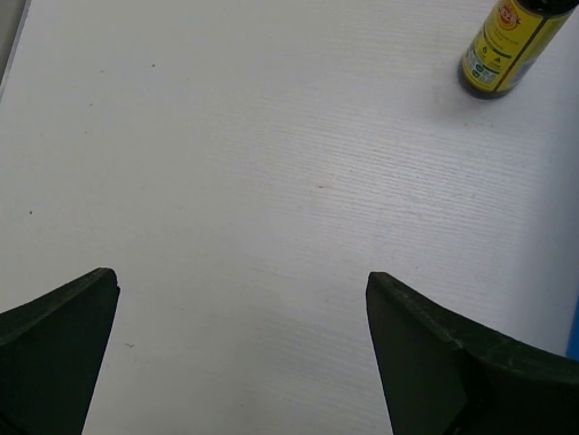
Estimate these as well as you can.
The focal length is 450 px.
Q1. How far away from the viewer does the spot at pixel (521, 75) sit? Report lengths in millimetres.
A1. 317

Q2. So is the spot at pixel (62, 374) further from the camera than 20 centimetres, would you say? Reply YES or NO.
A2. NO.

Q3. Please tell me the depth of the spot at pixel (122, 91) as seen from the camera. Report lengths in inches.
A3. 15.1

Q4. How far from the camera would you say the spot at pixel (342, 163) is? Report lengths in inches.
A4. 13.9

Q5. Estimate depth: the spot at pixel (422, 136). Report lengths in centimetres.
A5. 35.0

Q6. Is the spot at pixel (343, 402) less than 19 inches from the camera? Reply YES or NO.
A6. YES.

